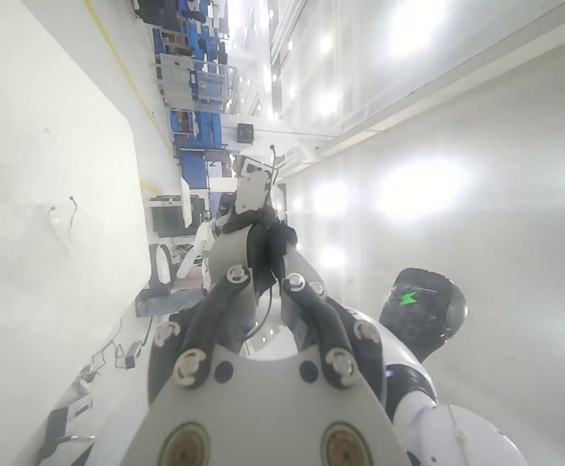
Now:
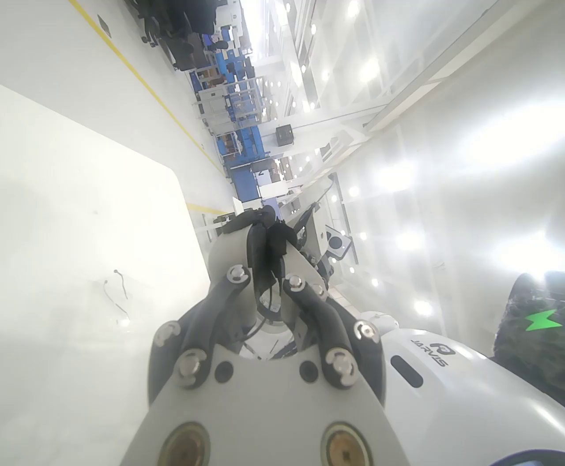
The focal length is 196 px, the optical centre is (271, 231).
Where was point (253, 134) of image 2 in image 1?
[213, 121]
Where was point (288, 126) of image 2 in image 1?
[251, 126]
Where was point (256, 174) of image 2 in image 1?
[207, 164]
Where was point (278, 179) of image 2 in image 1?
[229, 175]
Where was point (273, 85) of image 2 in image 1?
[242, 80]
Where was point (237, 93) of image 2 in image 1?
[204, 73]
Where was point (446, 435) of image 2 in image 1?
hidden
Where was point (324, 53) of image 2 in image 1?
[295, 72]
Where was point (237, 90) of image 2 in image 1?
[205, 70]
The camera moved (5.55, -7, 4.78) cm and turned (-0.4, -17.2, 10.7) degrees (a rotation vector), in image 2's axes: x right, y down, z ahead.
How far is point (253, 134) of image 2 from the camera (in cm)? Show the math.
Same point in image 1: (213, 121)
Lens distortion: small
With the camera's turn undone = (213, 121) rotated by (0.4, 17.2, -10.7) degrees = (255, 132)
Parallax in x = 255 - 253 = 2 px, too small to triangulate
Depth ~ 537.4 cm
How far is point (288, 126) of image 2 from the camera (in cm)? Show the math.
Same point in image 1: (251, 126)
Lens distortion: small
With the camera's turn undone = (251, 126) rotated by (0.4, 17.2, -10.7) degrees = (290, 124)
Parallax in x = 290 - 288 = 2 px, too small to triangulate
Depth ~ 528.8 cm
